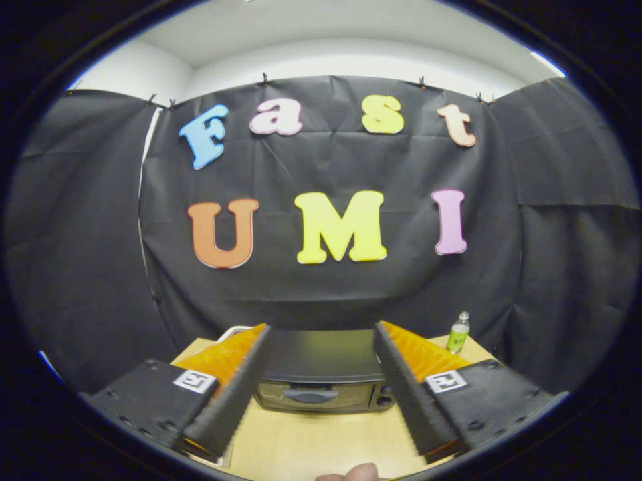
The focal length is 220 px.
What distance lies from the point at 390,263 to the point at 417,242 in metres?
0.145

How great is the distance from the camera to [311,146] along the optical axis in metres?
0.790

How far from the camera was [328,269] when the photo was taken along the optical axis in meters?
0.796

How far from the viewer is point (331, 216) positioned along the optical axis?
31.52 inches

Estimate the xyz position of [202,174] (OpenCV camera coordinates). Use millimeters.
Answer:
(-518, -331, 793)

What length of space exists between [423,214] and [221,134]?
96.4 cm

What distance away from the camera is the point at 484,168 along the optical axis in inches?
29.63

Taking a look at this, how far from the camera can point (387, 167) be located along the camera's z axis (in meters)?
0.794

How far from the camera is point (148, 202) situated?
0.761m

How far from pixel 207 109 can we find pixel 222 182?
1.750 feet

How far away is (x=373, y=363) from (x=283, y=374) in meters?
0.198

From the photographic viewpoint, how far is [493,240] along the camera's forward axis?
0.773 meters

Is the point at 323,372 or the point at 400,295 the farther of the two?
the point at 400,295

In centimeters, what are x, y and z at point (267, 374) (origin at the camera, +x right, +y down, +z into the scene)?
(-11.4, 32.0, 35.5)

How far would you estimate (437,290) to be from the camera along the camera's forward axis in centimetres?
78.9

